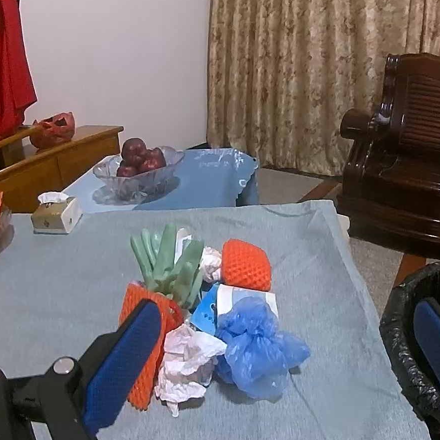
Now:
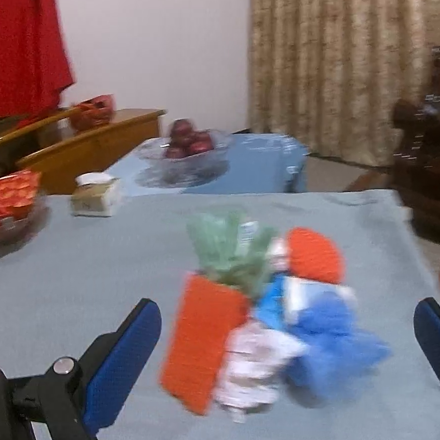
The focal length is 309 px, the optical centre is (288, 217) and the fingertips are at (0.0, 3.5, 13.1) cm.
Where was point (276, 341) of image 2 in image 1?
[203, 342]
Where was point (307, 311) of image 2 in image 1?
[232, 315]
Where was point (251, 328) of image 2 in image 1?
[183, 332]
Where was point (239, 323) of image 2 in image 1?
[174, 328]
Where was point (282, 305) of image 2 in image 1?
[216, 311]
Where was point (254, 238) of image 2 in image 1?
[186, 251]
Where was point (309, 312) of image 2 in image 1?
[233, 316]
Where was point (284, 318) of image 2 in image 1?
[217, 322]
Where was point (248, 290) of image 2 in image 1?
[180, 298]
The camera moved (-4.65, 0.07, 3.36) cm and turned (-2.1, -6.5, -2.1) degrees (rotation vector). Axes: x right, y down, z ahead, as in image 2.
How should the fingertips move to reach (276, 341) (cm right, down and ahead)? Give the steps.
Same point in image 1: (203, 342)
Lens distortion: too large to triangulate
Depth ≈ 26.4 cm
Right of the camera ≈ -1.1 cm
Down from the camera ≈ 11.2 cm
From the fingertips = (right, down, depth) − fingertips = (-1.1, 11.2, 26.4) − (0.0, 3.5, 13.1) = (-1.1, 7.7, 13.3) cm
If I closed now, would that point be between the fingertips? no
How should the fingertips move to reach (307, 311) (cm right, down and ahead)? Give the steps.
Same point in image 1: (232, 315)
Lens distortion: too large to triangulate
Depth ≈ 28.7 cm
Right of the camera ≈ 1.9 cm
Down from the camera ≈ 9.1 cm
From the fingertips = (right, down, depth) − fingertips = (1.9, 9.1, 28.7) − (0.0, 3.5, 13.1) = (1.9, 5.6, 15.6) cm
If I closed now, would that point be between the fingertips? no
